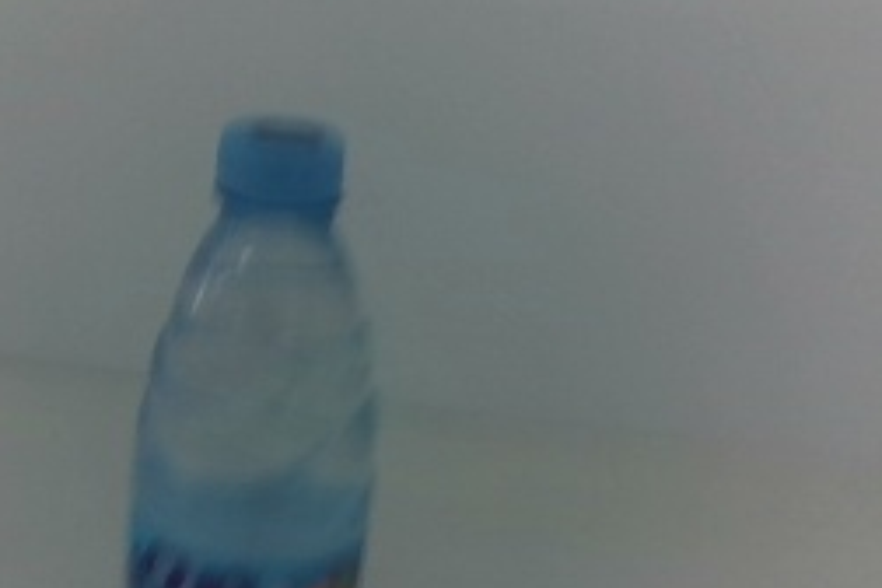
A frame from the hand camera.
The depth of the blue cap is 38 cm.
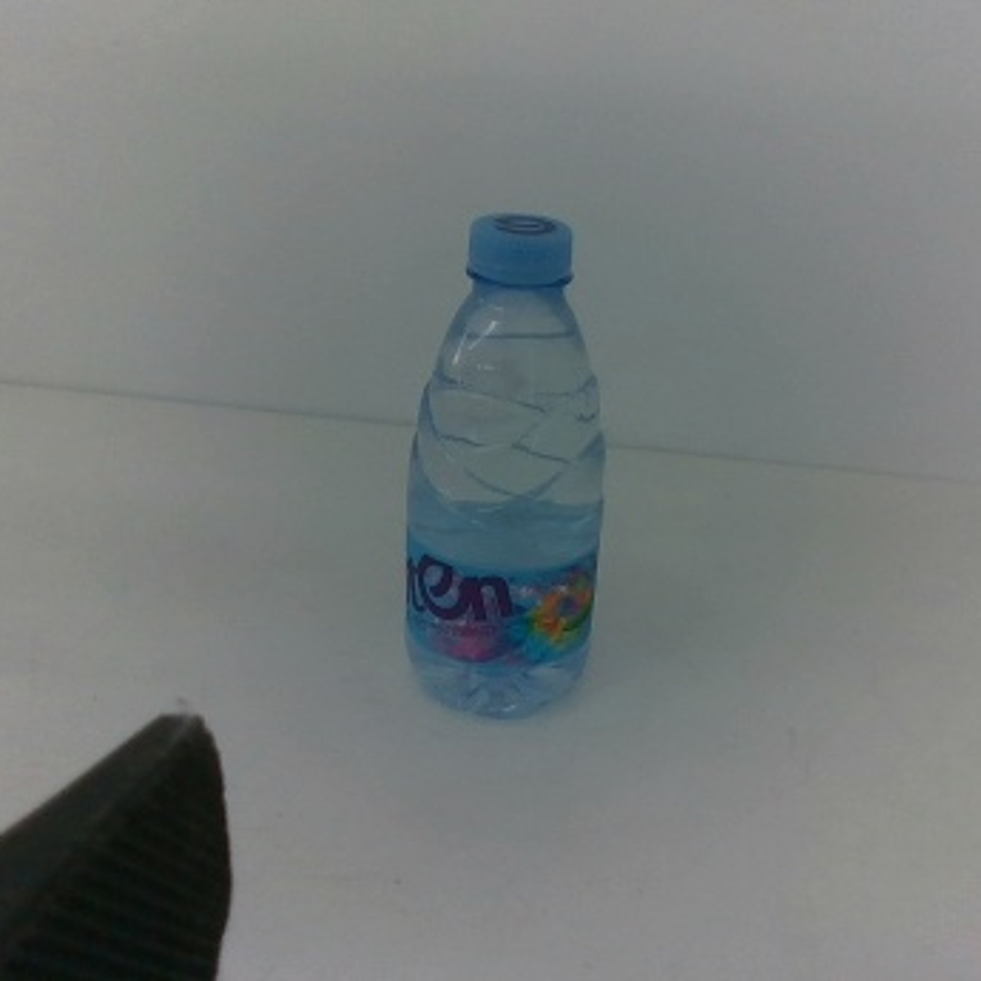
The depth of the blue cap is 38 cm.
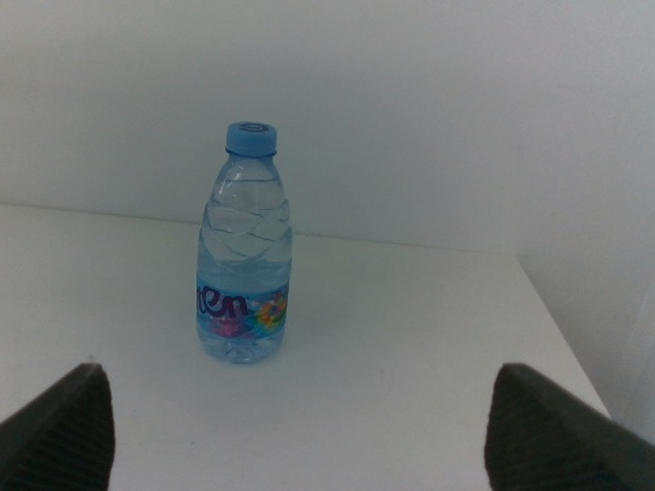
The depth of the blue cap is 38 cm.
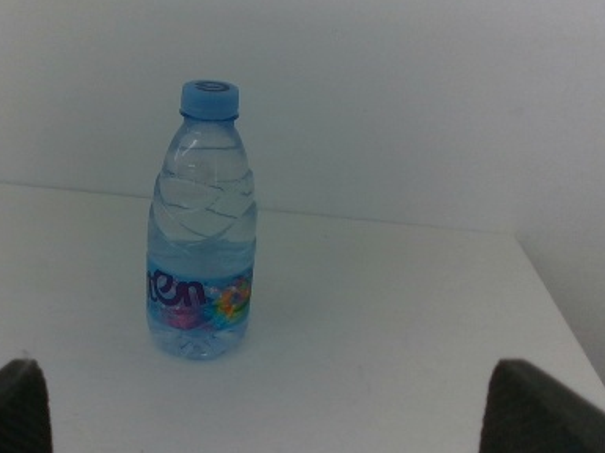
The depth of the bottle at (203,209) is 40 cm.
